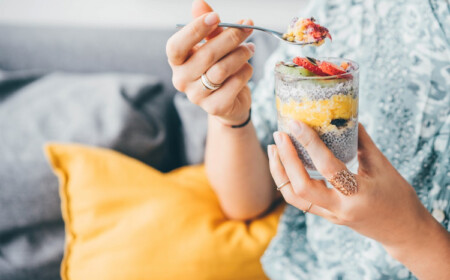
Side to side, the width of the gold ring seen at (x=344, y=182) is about 1.9 cm.
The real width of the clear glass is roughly 7.8 cm.
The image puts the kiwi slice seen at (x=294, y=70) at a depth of 54.4 cm.
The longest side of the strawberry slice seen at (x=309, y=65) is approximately 3.3 cm.
